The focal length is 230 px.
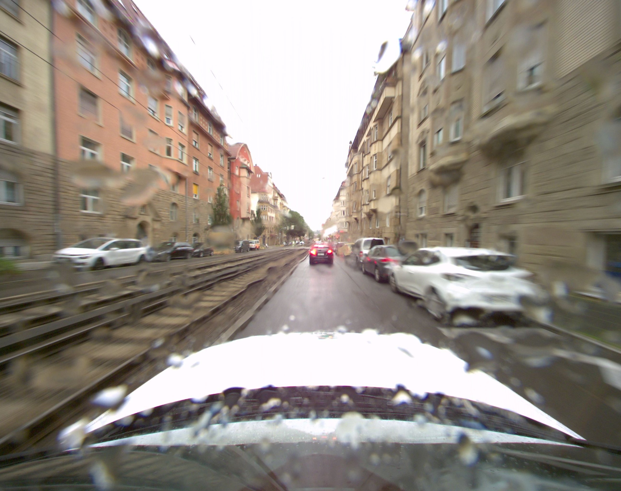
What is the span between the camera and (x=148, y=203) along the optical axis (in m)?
21.7

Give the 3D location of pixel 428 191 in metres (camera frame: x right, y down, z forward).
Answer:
(7.17, -3.28, 14.74)

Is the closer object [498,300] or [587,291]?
[498,300]

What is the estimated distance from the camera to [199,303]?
648 centimetres

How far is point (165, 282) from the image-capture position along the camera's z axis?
940 centimetres

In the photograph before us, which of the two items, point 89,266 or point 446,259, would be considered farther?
point 89,266

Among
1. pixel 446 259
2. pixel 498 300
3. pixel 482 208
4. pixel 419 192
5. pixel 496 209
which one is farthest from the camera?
pixel 419 192

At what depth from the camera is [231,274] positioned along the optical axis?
37.8 feet

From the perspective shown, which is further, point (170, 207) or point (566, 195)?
point (170, 207)

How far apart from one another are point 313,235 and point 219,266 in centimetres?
654

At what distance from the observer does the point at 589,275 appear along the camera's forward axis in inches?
242

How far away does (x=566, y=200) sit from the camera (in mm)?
6473

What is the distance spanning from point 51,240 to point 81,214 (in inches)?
97.2

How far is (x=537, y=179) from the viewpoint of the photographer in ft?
24.2

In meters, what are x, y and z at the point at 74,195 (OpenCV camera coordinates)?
(-15.77, -3.12, 15.26)

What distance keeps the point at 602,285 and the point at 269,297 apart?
8.57 m

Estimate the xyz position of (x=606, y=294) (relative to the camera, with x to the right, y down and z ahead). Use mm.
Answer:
(7278, 1232, 5787)

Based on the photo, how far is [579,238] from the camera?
6152 millimetres

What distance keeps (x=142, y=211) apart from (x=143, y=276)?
1494 cm

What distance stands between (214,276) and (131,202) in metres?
15.7

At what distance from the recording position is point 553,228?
22.5ft

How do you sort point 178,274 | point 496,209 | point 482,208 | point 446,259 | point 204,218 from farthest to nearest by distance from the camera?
point 204,218 > point 178,274 > point 482,208 > point 496,209 > point 446,259

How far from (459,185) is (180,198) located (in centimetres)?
2759
